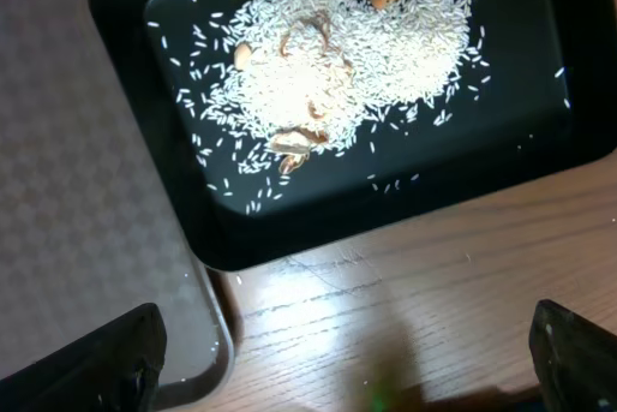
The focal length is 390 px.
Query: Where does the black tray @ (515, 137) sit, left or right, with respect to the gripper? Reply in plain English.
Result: To grasp the black tray @ (515, 137), the jaws have to slide right.
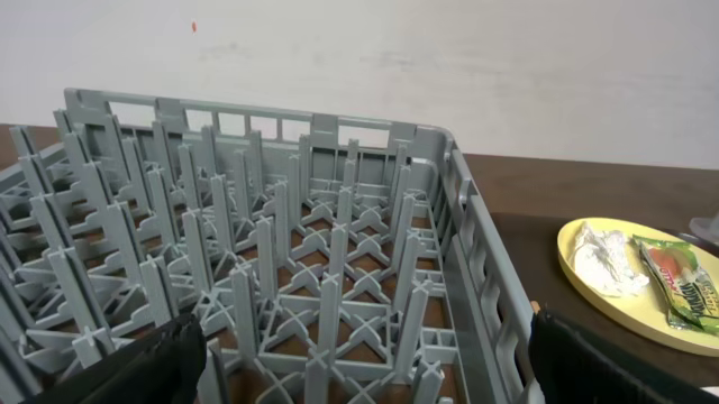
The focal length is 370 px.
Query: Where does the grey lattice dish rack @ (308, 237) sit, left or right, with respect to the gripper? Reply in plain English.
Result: To grasp the grey lattice dish rack @ (308, 237), the jaws have to slide left.
